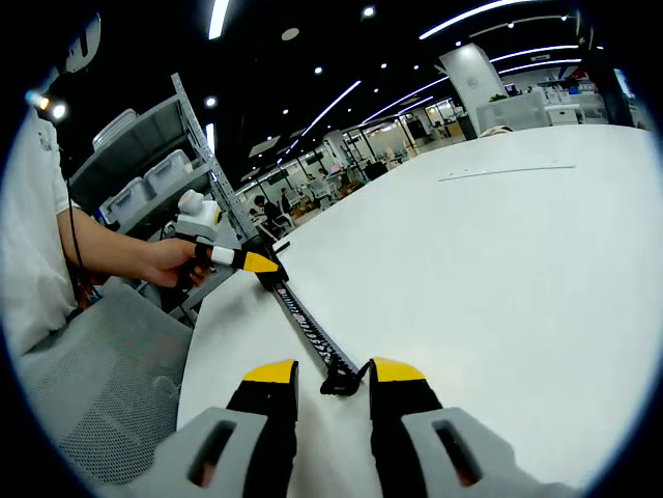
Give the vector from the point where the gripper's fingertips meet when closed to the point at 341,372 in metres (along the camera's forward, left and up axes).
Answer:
(-0.006, 0.000, -0.009)

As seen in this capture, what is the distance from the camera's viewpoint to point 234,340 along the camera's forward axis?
0.809ft

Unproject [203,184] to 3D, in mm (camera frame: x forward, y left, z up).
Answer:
(1197, 861, 476)

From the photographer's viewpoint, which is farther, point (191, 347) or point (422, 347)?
point (191, 347)

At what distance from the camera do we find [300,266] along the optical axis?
36.7 centimetres

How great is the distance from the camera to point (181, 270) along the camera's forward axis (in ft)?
0.976

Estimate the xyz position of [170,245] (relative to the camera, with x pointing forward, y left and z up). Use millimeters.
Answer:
(269, 254, 18)

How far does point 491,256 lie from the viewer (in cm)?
14.8

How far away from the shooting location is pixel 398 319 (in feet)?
0.501

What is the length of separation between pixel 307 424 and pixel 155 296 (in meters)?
1.485

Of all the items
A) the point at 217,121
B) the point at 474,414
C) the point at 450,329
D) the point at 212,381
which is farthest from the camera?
the point at 217,121

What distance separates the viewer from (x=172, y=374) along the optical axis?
232mm

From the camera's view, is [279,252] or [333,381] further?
[279,252]

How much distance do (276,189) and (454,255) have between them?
5735 mm

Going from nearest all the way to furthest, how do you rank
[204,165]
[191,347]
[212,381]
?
[212,381] < [191,347] < [204,165]

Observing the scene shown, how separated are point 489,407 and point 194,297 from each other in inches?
47.78

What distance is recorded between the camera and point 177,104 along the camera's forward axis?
83.1cm

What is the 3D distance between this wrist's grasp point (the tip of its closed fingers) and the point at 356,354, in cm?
2.2

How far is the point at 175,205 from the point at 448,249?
1.480 m

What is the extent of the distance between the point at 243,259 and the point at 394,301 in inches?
8.67

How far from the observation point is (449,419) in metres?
0.047

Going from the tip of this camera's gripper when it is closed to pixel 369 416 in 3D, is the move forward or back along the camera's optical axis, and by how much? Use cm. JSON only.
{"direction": "back", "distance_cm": 3.1}

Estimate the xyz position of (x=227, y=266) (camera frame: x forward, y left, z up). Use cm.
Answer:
(29.4, 15.7, -1.4)

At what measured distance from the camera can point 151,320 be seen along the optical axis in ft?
0.951

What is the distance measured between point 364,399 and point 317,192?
506.2cm

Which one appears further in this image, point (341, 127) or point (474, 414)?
point (341, 127)

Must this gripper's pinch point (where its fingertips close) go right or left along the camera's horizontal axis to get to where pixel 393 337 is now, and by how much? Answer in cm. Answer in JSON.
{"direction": "right", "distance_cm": 3.6}
